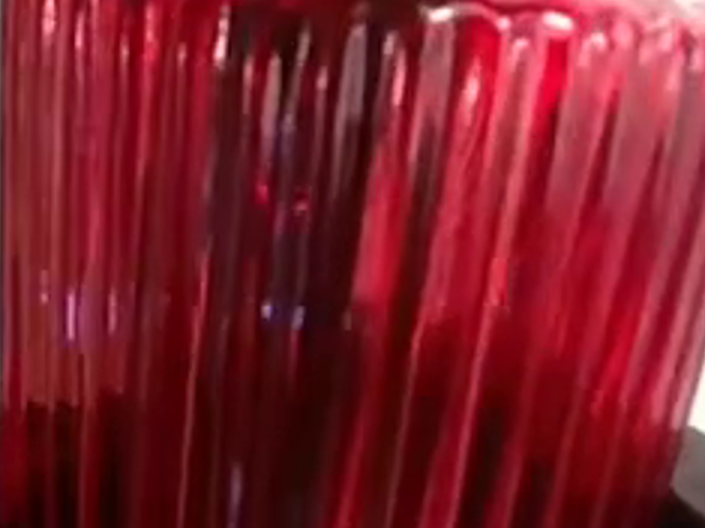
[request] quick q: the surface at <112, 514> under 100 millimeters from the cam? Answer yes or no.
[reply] Yes
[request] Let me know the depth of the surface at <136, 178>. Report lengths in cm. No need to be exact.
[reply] 6 centimeters
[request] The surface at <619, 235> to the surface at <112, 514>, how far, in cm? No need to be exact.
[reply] 4 centimeters
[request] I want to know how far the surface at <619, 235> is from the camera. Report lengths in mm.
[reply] 66 millimeters
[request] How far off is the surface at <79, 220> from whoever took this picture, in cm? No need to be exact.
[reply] 6 centimeters
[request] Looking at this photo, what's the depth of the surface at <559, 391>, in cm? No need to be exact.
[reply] 7 centimeters
